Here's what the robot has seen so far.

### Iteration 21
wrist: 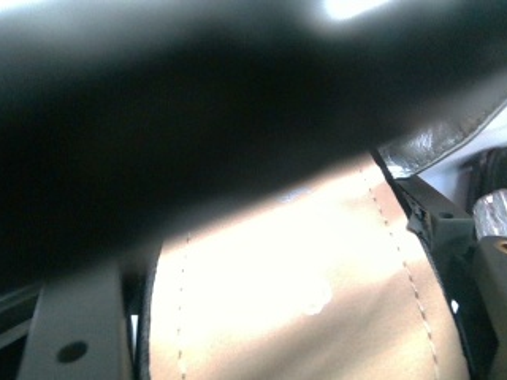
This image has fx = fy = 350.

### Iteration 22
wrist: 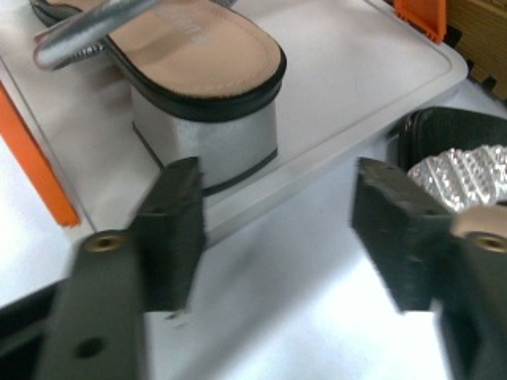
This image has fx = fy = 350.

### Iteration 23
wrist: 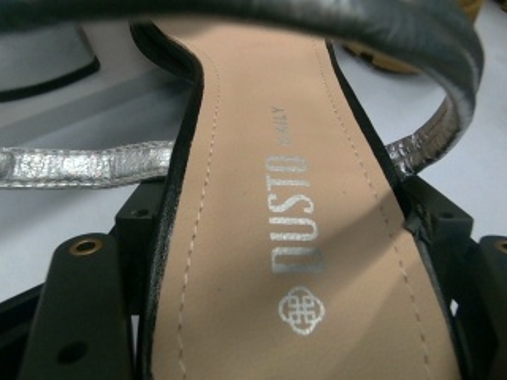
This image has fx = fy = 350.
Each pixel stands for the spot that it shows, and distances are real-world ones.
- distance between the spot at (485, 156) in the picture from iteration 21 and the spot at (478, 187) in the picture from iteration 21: 2.2cm
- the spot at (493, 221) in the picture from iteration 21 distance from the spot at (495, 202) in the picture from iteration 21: 1.0cm
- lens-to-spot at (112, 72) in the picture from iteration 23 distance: 17.5cm
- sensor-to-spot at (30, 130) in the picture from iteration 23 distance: 15.5cm
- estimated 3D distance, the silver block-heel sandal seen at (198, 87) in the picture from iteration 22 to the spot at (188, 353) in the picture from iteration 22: 9.0cm
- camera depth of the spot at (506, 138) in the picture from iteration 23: 21.5cm
